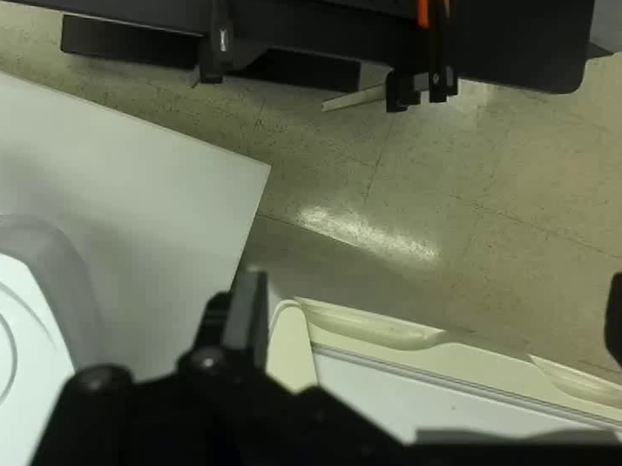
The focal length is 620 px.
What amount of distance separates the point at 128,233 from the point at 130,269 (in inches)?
1.61

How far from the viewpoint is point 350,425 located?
9.1 centimetres

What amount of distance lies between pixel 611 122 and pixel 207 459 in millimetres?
1911

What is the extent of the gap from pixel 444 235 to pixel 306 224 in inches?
15.41

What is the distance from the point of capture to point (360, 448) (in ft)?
0.281

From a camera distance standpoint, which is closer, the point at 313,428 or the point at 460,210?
the point at 313,428

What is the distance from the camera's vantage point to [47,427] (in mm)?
98

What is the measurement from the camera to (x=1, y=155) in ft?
2.101

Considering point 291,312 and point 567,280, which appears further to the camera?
point 567,280

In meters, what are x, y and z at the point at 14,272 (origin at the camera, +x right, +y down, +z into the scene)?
(-0.192, 0.025, 0.406)

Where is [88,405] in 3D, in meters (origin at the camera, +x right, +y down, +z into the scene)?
(-0.036, 0.028, 0.101)

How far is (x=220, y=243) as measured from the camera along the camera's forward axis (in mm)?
713

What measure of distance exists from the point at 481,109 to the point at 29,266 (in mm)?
1455

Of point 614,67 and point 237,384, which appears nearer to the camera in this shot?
point 237,384

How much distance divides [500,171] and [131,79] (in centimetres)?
99.4

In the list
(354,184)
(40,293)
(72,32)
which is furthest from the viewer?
(354,184)

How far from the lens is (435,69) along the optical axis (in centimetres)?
57.3

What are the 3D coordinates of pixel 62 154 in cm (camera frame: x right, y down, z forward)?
(-26.1, -8.2, 65.5)

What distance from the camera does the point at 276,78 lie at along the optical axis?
1.434m

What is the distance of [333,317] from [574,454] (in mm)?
513

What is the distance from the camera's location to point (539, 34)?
0.617 m

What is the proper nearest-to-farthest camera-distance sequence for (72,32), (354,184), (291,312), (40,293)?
1. (40,293)
2. (291,312)
3. (72,32)
4. (354,184)

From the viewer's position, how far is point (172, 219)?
0.695 metres
